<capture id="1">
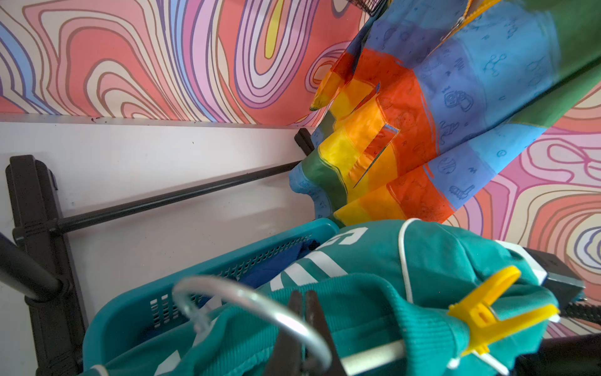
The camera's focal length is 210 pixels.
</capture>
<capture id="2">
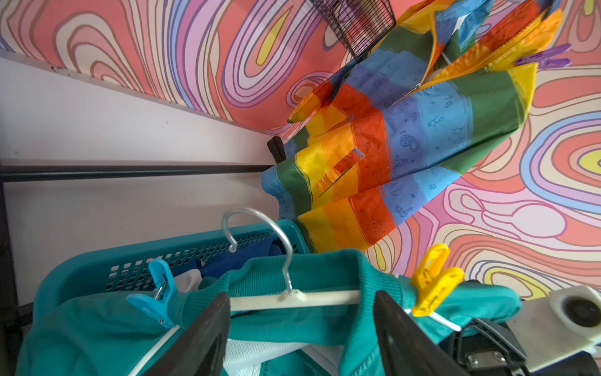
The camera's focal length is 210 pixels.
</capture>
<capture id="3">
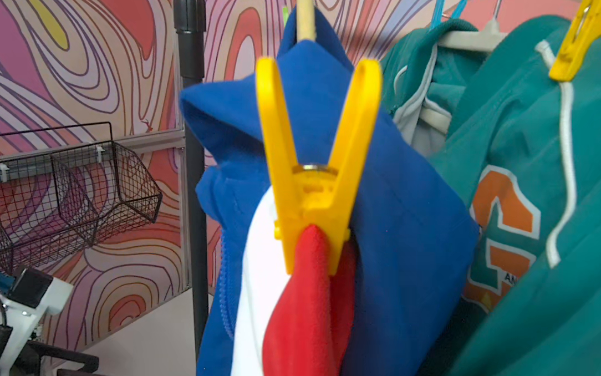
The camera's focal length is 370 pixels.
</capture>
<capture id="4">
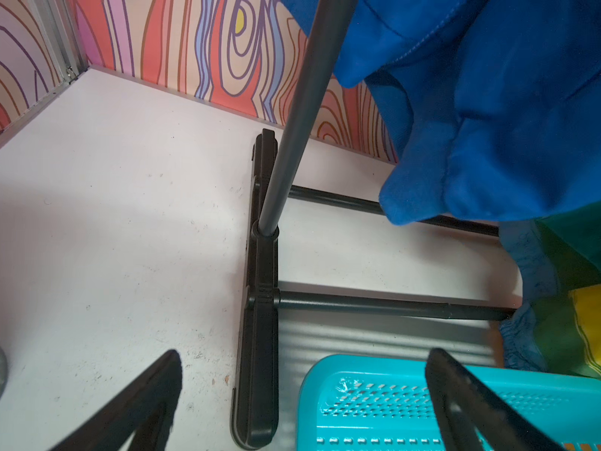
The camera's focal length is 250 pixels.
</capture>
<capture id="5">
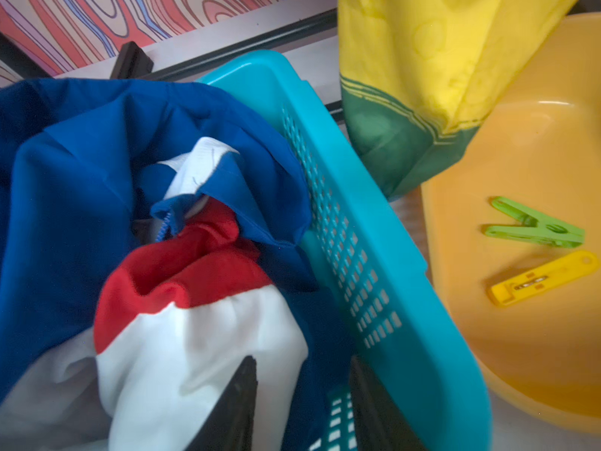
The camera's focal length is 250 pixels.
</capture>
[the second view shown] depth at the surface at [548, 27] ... 26.7 cm
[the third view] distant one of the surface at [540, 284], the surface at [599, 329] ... The surface at [540, 284]
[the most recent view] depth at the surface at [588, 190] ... 19.0 cm
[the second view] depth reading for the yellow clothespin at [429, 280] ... 13.2 cm
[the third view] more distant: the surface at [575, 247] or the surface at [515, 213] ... The surface at [515, 213]
